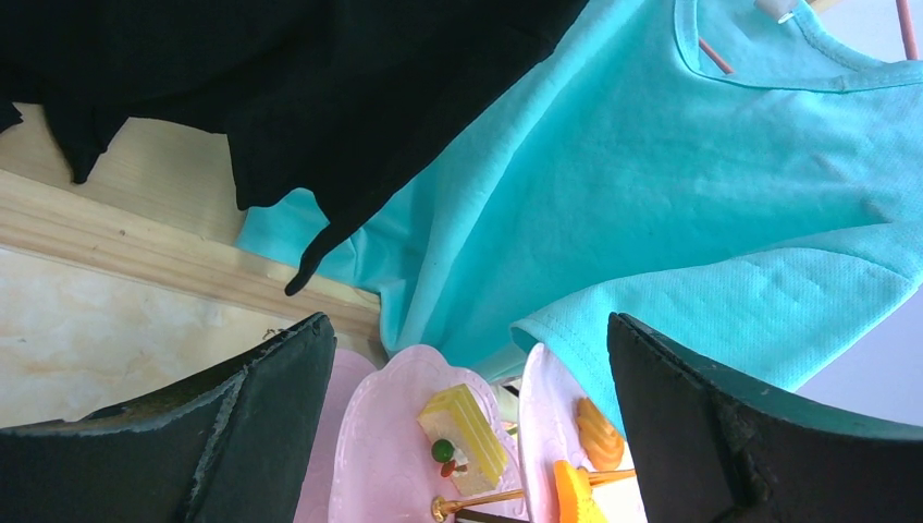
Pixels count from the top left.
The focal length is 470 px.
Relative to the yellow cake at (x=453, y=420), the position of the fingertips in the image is higher.
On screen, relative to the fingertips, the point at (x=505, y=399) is lower.
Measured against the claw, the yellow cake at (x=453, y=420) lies left.
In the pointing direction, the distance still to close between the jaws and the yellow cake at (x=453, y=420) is 41 mm.
